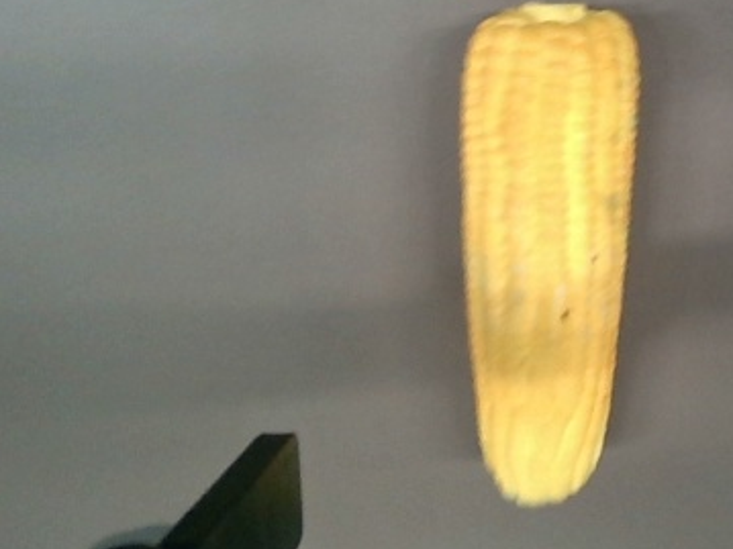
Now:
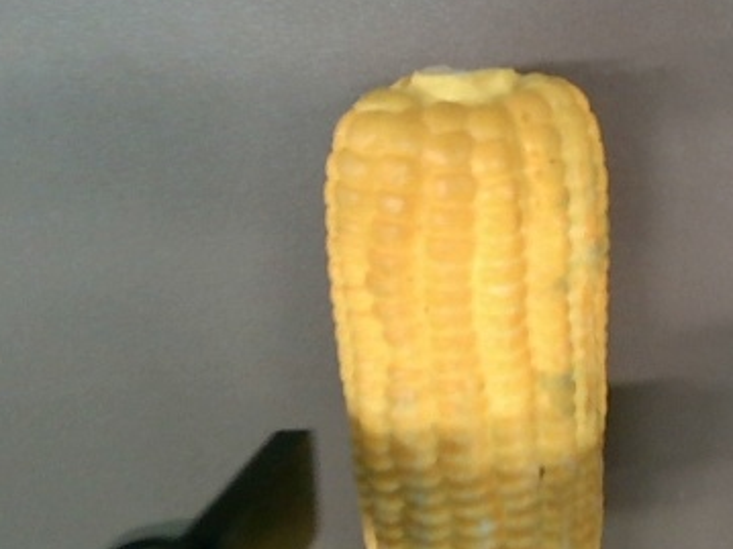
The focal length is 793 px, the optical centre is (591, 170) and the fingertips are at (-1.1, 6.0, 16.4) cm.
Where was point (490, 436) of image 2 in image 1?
[567, 232]
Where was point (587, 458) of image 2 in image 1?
[618, 257]
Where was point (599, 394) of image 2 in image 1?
[627, 220]
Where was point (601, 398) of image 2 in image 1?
[628, 225]
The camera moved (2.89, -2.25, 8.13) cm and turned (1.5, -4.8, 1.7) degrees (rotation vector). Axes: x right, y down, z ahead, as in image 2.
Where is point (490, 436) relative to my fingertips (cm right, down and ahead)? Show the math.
Same point in image 1: (567, 232)
Lens distortion: small
Corrected for the turn = (567, 232) rotated by (-1.5, 4.8, -1.7) degrees = (636, 253)
Disparity in y = 253 - 436 = -183 px
Pixels from centre = 253 - 170 = 83 px
Depth = (focal length * move down - pixels from centre * move ahead) / disparity = (793 * (-2.25) - 83 * 8.13) / (-183) = (-1784.25 - 674.79) / (-183) = -2459.04 / (-183) = 13.4 cm
Right of the camera = (x - centre x) * depth / focal length = (490 - 591) * 13.4 / 793 = -1.7 cm
Down from the camera = (y - centre y) * depth / focal length = (436 - 170) * 13.4 / 793 = 4.5 cm
Offset = (right, down, depth) - fingertips = (-1.7, 4.5, 13.4) - (-1.1, 6.0, 16.4) = (-0.6, -1.5, -3.0) cm
Between the fingers? maybe
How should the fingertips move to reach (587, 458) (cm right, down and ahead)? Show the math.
Same point in image 1: (618, 257)
Lens distortion: small
Corrected for the turn = (618, 257) rotated by (-1.5, 4.8, -1.7) degrees = (688, 277)
Disparity in y = 277 - 458 = -181 px
Pixels from centre = 277 - 170 = 107 px
Depth = (focal length * move down - pixels from centre * move ahead) / disparity = (793 * (-2.25) - 107 * 8.13) / (-181) = (-1784.25 - 869.91) / (-181) = -2654.16 / (-181) = 14.7 cm
Right of the camera = (x - centre x) * depth / focal length = (587 - 591) * 14.7 / 793 = -0.1 cm
Down from the camera = (y - centre y) * depth / focal length = (458 - 170) * 14.7 / 793 = 5.3 cm
Offset = (right, down, depth) - fingertips = (-0.1, 5.3, 14.7) - (-1.1, 6.0, 16.4) = (1.0, -0.7, -1.7) cm
Between the fingers? yes
